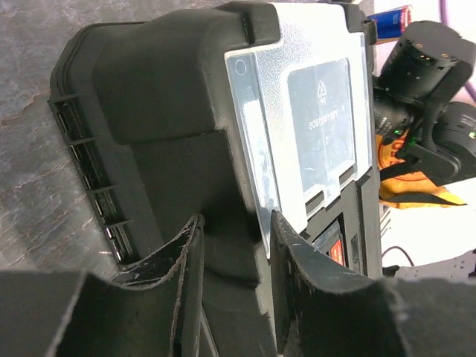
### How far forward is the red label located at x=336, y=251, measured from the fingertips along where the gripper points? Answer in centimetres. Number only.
1.1

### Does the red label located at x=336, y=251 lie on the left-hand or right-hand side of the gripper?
right

